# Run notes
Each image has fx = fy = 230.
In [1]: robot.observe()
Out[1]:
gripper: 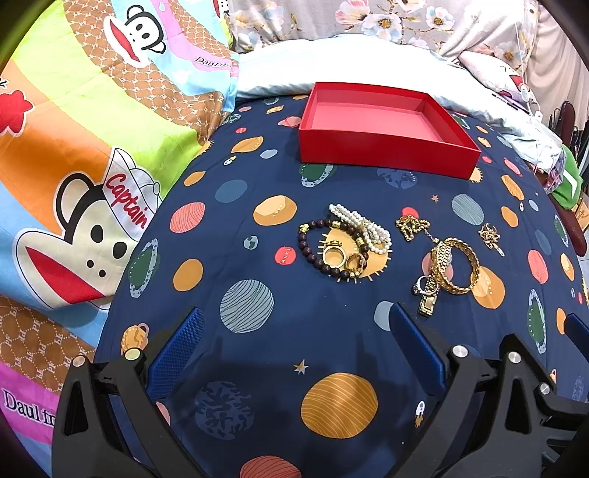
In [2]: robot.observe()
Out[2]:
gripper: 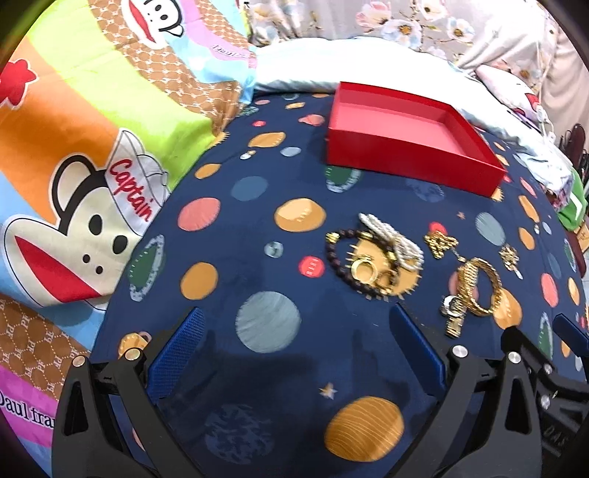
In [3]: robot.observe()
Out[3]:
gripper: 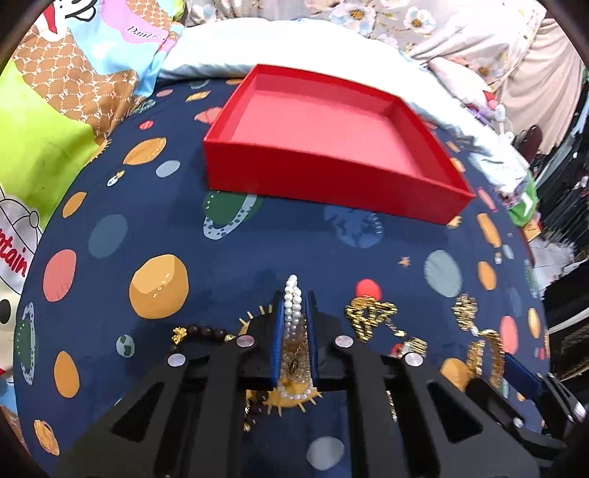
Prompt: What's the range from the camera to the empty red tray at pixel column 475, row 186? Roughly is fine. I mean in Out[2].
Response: 218 millimetres

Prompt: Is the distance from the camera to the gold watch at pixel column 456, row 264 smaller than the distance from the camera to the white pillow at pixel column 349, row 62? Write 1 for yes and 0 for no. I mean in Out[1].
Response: 1

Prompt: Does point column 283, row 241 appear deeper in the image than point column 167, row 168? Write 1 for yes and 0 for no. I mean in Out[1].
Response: 0

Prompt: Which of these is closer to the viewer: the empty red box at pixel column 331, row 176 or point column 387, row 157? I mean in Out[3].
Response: the empty red box at pixel column 331, row 176

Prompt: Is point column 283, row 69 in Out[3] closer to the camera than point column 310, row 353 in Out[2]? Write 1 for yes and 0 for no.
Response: 0

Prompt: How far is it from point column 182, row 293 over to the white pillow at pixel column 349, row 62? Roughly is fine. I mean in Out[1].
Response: 772 millimetres

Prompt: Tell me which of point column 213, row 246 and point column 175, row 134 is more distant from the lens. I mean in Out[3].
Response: point column 175, row 134

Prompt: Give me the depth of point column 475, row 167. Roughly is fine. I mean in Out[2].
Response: 198 millimetres

